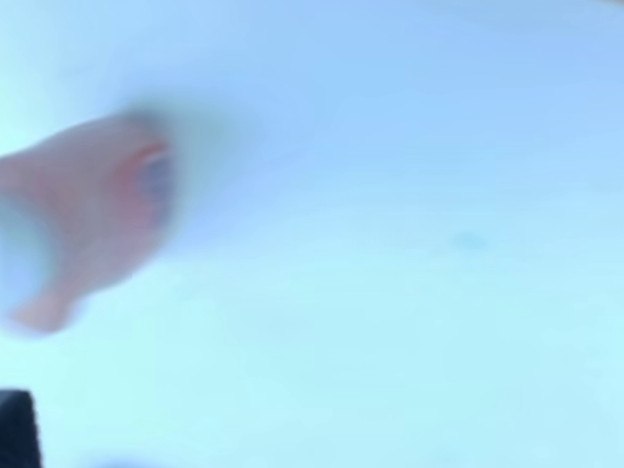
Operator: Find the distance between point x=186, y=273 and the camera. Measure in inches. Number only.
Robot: 12.8
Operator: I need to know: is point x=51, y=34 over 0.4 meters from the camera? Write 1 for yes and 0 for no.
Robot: 0
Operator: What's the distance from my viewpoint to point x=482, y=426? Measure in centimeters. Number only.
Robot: 32.6
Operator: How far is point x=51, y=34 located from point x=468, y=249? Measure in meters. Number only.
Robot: 0.171
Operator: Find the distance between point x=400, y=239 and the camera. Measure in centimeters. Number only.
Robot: 31.5
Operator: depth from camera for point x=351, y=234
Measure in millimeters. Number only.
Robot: 316
